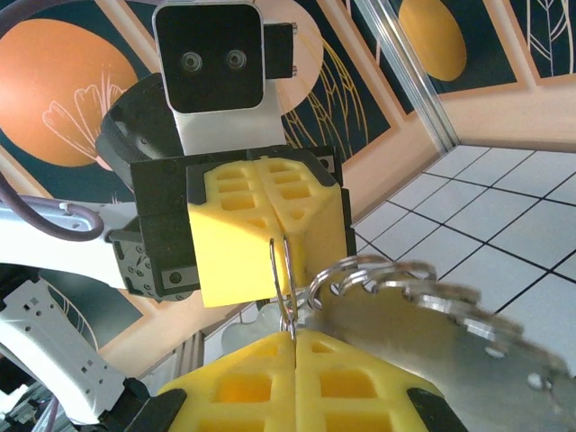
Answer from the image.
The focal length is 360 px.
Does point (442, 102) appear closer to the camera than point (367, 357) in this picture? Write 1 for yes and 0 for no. 0
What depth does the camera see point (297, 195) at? ~11.8cm
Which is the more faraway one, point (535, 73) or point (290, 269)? Point (535, 73)
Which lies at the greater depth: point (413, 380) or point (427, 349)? Point (427, 349)
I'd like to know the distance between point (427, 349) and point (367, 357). ~2.1cm
